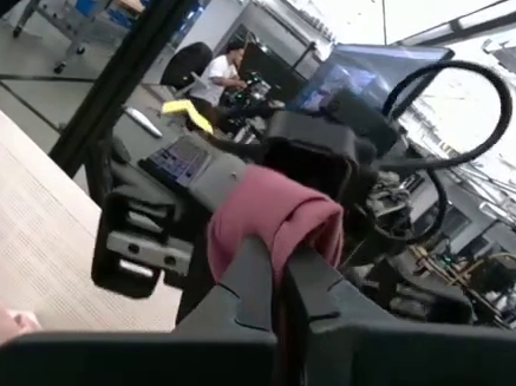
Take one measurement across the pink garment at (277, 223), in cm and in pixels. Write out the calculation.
True size ~ 3.9 cm
Endpoints: (210, 221), (341, 226)
Apparent size = sqrt((341 - 210)**2 + (226 - 221)**2) = 131 px
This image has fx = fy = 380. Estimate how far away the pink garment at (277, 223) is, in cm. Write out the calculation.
Depth = focal length * true size / apparent size = 380 * 3.9 / 131 = 11.3 cm
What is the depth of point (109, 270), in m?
0.214
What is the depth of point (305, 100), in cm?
125.9
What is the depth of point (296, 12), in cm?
458.6
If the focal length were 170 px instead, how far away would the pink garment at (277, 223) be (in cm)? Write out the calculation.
Depth = focal length * true size / apparent size = 170 * 3.9 / 131 = 5.1 cm
